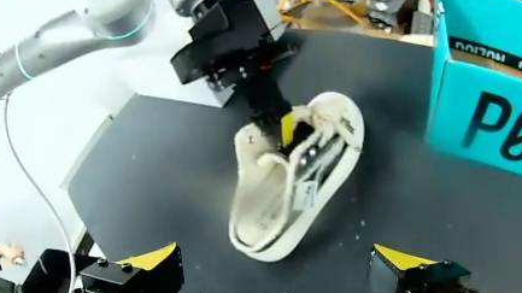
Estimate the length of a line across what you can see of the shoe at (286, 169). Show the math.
True size ≈ 13.8 cm
Endpoints: (238, 133), (328, 200)
Size in the image = √((328 − 238)² + (200 − 133)²) = 112 px
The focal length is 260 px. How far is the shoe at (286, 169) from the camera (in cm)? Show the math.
Distance from the camera = focal length × true size / size in the image = 260 × 13.8 / 112 = 32.0 cm
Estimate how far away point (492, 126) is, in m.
0.221
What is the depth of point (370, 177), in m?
0.327
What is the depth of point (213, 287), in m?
0.307
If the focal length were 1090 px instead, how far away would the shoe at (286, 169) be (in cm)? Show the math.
Distance from the camera = focal length × true size / size in the image = 1090 × 13.8 / 112 = 134.3 cm
